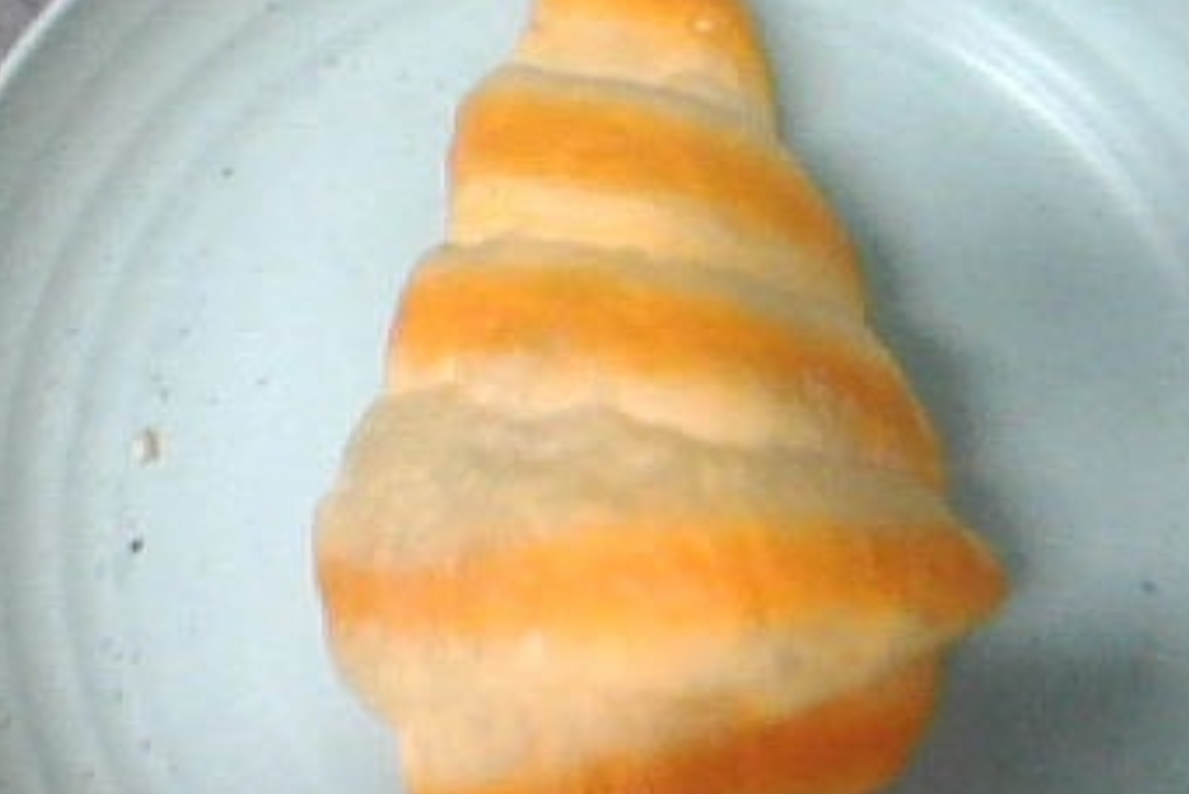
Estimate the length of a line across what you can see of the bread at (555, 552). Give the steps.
Actual span ≈ 7.7 cm
Endpoints: (333, 653), (910, 393)
Span in the image = sqrt((910 - 333)^2 + (653 - 393)^2) = 633 px
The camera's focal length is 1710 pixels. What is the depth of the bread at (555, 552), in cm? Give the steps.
Depth = focal length * actual span / span in the image = 1710 * 7.7 / 633 = 20.8 cm
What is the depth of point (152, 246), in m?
0.24
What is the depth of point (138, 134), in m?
0.24
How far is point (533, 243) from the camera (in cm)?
20.4
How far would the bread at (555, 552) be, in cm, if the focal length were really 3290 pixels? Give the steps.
Depth = focal length * actual span / span in the image = 3290 * 7.7 / 633 = 40.0 cm
